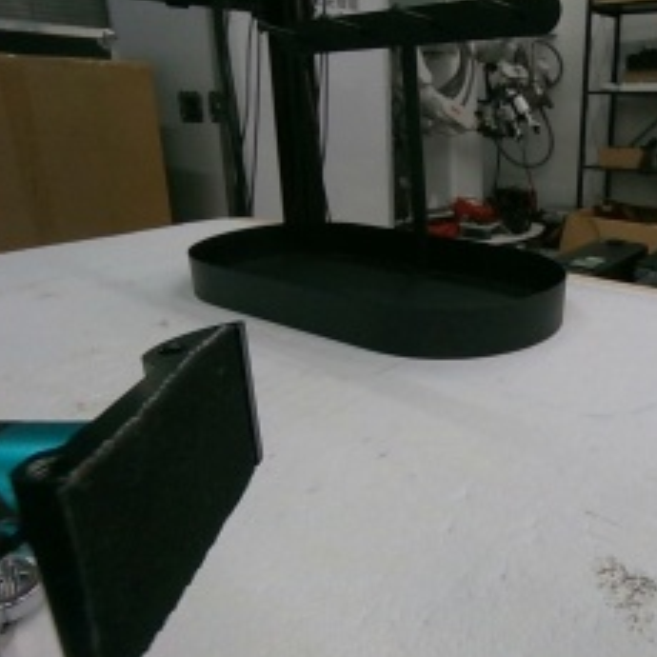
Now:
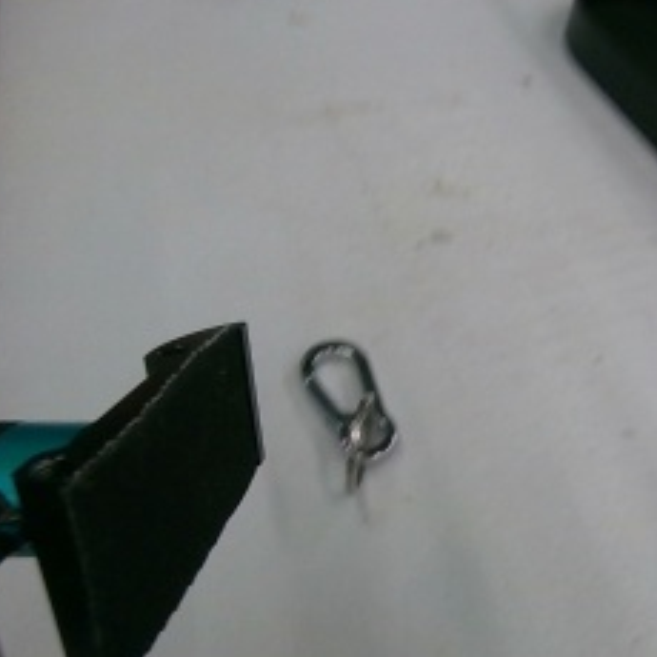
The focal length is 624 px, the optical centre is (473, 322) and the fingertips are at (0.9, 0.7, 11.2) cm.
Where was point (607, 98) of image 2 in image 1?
[242, 312]
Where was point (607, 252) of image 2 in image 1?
[264, 392]
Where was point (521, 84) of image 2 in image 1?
[159, 325]
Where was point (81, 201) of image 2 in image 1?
out of view
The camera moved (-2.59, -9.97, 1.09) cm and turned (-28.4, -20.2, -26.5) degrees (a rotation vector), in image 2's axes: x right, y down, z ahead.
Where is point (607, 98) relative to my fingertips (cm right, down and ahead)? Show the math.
Same point in image 1: (242, 312)
Lens distortion: small
Corrected for the turn = (242, 312) rotated by (28.4, 20.2, 26.5) degrees = (559, -76)
Parallax in y = -76 - 98 = -174 px
Pixels from centre = -76 - 322 = -398 px
Depth = (focal length × move down - pixels from centre × move ahead) / parallax = (624 × (-9.97) - (-398) × 1.09) / (-174) = (-6221.28 - (-433.82)) / (-174) = -5787.46 / (-174) = 33.3 cm
Right of the camera = (x - centre x) × depth / focal length = (607 - 473) × 33.3 / 624 = 7.2 cm
Down from the camera = (y - centre y) × depth / focal length = (98 - 322) × 33.3 / 624 = -12.0 cm
From the fingertips = (right, down, depth) - fingertips = (7.2, -12.0, 33.3) - (0.9, 0.7, 11.2) = (6.3, -12.7, 22.1) cm
Between the fingers? no
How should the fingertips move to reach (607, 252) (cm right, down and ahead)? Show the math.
Same point in image 1: (264, 392)
Lens distortion: small
Corrected for the turn = (264, 392) rotated by (28.4, 20.2, 26.5) degrees = (545, 26)
Parallax in y = 26 - 252 = -226 px
Pixels from centre = 26 - 322 = -296 px
Depth = (focal length × move down - pixels from centre × move ahead) / parallax = (624 × (-9.97) - (-296) × 1.09) / (-226) = (-6221.28 - (-322.64)) / (-226) = -5898.64 / (-226) = 26.1 cm
Right of the camera = (x - centre x) × depth / focal length = (607 - 473) × 26.1 / 624 = 5.6 cm
Down from the camera = (y - centre y) × depth / focal length = (252 - 322) × 26.1 / 624 = -2.9 cm
From the fingertips = (right, down, depth) - fingertips = (5.6, -2.9, 26.1) - (0.9, 0.7, 11.2) = (4.7, -3.6, 14.9) cm
Between the fingers? no
